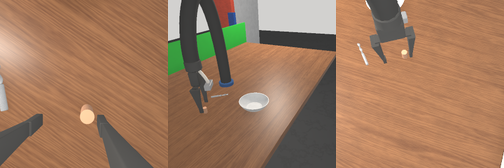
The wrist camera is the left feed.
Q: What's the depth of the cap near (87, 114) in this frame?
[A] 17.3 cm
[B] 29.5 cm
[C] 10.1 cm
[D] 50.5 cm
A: [C] 10.1 cm
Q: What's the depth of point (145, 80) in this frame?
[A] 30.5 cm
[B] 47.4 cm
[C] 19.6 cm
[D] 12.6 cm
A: [D] 12.6 cm
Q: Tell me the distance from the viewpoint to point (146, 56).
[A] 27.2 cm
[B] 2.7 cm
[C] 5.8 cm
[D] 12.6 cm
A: [D] 12.6 cm
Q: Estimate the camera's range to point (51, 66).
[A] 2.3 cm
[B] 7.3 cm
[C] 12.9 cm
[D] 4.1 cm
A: [C] 12.9 cm
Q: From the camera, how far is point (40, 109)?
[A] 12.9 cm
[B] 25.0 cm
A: [A] 12.9 cm
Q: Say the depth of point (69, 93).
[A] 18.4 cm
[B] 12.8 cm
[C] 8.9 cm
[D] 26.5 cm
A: [B] 12.8 cm
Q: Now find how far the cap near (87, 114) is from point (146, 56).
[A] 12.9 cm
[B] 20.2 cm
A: [A] 12.9 cm
